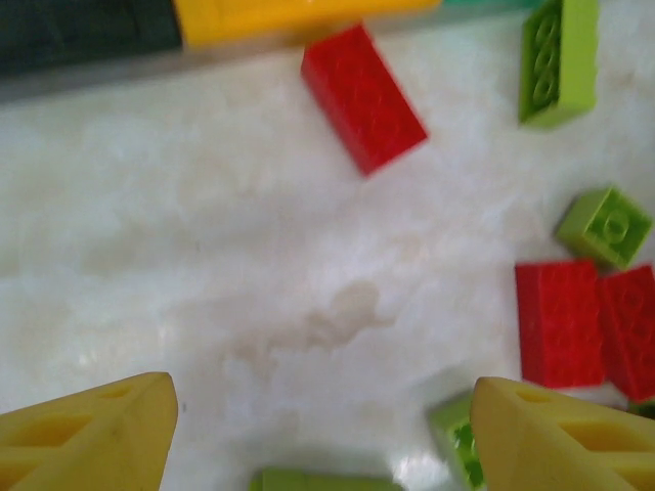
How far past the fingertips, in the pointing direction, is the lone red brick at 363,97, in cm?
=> 12.8
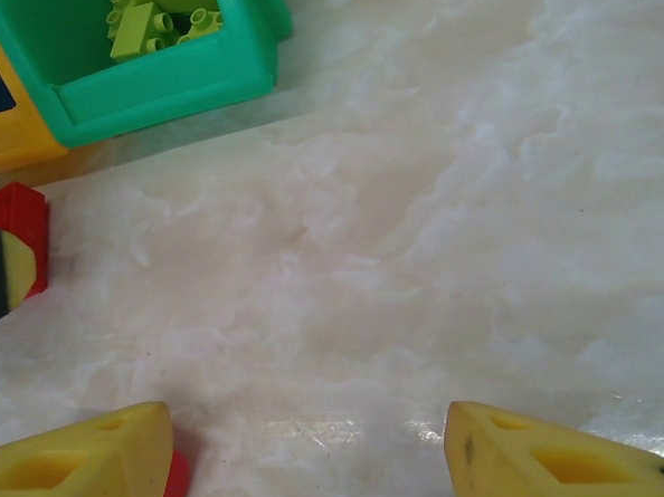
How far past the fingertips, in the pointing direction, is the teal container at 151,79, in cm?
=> 14.4
